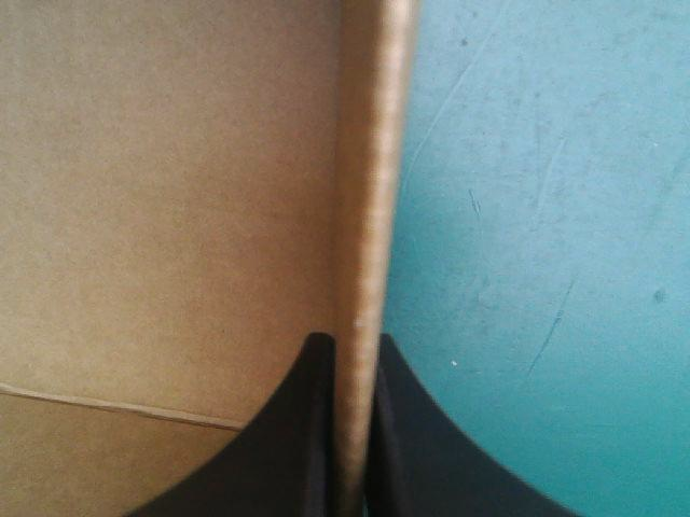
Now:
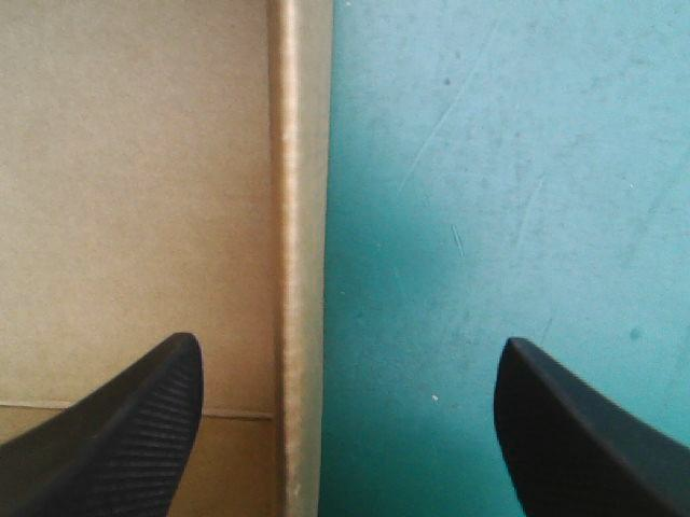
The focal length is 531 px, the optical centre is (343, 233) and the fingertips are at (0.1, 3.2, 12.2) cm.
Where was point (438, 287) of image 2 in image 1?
[456, 252]
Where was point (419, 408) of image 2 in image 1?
[438, 374]
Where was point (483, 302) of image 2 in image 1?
[502, 267]
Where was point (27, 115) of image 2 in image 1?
[58, 112]
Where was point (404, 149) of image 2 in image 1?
[420, 113]
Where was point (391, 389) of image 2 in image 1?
[410, 355]
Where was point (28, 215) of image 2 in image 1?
[60, 217]
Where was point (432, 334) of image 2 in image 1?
[451, 300]
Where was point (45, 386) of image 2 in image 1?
[79, 383]
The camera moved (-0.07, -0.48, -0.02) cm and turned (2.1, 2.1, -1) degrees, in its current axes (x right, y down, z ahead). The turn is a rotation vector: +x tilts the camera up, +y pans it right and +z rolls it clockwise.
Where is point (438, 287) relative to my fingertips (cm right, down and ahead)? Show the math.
Match in image 1: (456, 252)
Lens distortion: small, but there's too little parallax to triangulate reliably
Estimated depth ≈ 20.1 cm
Right of the camera = (x - centre x) · depth / focal length = (438 - 343) · 20.1 / 531 = 3.6 cm
Down from the camera = (y - centre y) · depth / focal length = (287 - 233) · 20.1 / 531 = 2.0 cm
From the fingertips = (right, down, depth) - fingertips = (3.6, 2.0, 20.1) - (0.1, 3.2, 12.2) = (3.5, -1.2, 7.9) cm
Between the fingers? no
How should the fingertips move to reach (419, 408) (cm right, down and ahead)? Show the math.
Match in image 1: (438, 374)
Lens distortion: small
Without the rotation = (438, 374) rotated by (-2.1, -2.1, 1) degrees = (416, 396)
Disparity in y = 396 - 408 = -12 px
Pixels from centre = 396 - 233 = 163 px
Depth = (focal length · move down - pixels from centre · move ahead) / disparity = (531 · (-0.48) - 163 · (-0.02)) / (-12) = (-254.88 - (-3.26)) / (-12) = -251.62 / (-12) = 21.0 cm
Right of the camera = (x - centre x) · depth / focal length = (419 - 343) · 21.0 / 531 = 3.0 cm
Down from the camera = (y - centre y) · depth / focal length = (408 - 233) · 21.0 / 531 = 6.9 cm
From the fingertips = (right, down, depth) - fingertips = (3.0, 6.9, 21.0) - (0.1, 3.2, 12.2) = (2.9, 3.7, 8.8) cm
Between the fingers? no
